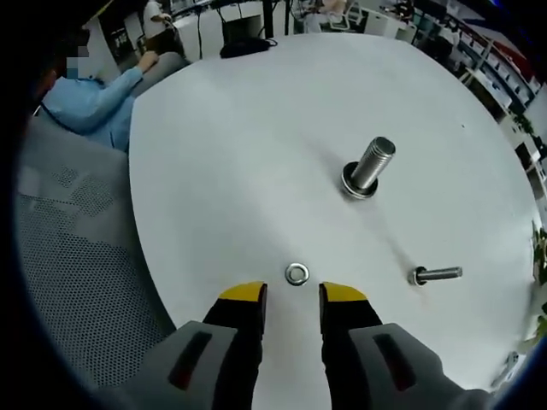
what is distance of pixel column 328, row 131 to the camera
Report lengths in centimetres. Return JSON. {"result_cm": 19.6}
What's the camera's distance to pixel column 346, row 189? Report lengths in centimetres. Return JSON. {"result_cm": 15.4}
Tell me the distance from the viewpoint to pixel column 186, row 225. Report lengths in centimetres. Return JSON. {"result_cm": 15.4}
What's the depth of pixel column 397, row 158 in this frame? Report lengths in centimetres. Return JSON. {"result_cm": 18.5}
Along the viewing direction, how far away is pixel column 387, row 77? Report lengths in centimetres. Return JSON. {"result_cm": 27.0}
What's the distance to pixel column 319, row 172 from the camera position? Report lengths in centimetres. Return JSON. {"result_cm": 17.5}
